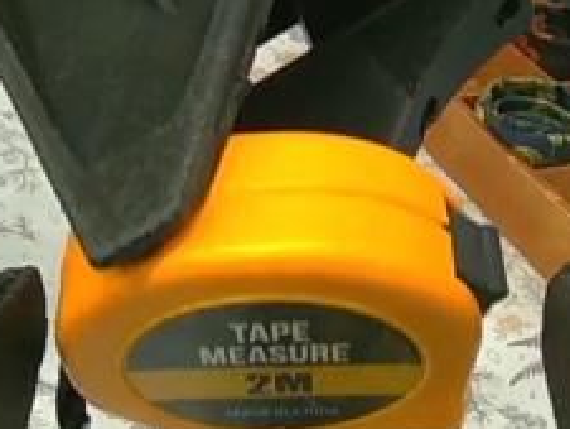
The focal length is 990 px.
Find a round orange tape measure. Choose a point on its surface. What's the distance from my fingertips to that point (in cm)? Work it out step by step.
Where the fingertips would meet: pixel (289, 291), depth ≈ 14.9 cm
Round orange tape measure: pixel (311, 309), depth ≈ 11.7 cm
Ahead = object depth - fingertip depth = 11.7 - 14.9 = -3.2 cm
Right of the fingertips ≈ 0.3 cm
Down from the fingertips ≈ -0.2 cm
Straight-line distance = sqrt(ahead^2 + right^2 + down^2) = sqrt((-3.2)^2 + 0.3^2 + (-0.2)^2) = 3.2 cm
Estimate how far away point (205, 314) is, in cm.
11.8
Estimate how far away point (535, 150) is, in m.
0.588
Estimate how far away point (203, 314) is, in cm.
11.8
